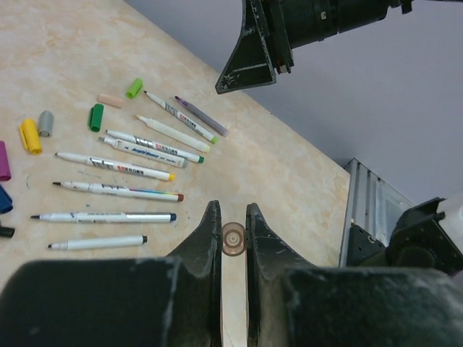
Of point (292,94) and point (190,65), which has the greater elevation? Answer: point (292,94)
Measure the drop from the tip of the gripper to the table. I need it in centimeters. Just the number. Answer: 16.9
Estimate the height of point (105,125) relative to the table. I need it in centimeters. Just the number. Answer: 0.0
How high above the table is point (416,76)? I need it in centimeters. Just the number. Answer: 20.3
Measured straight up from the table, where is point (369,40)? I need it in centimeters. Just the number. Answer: 20.2
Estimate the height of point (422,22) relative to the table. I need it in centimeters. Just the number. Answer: 26.8
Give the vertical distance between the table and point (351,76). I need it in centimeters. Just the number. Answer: 13.5
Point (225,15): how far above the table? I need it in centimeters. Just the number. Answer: 8.4
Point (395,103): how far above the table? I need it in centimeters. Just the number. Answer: 14.5
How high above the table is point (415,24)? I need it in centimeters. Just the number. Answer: 26.0
